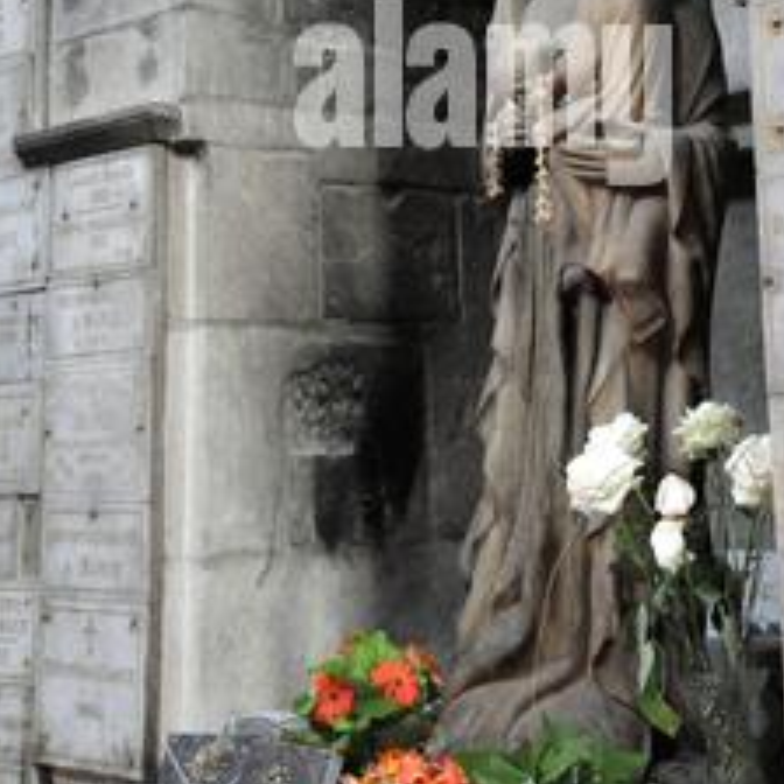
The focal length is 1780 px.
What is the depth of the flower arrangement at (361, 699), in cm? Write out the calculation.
Opposite edges: (327, 745), (424, 650)
Actual span ≈ 26.7 cm
Apparent span = √((424 − 327)² + (745 − 650)²) = 136 px
Distance from the camera = focal length × actual span / apparent span = 1780 × 26.7 / 136 = 349.5 cm
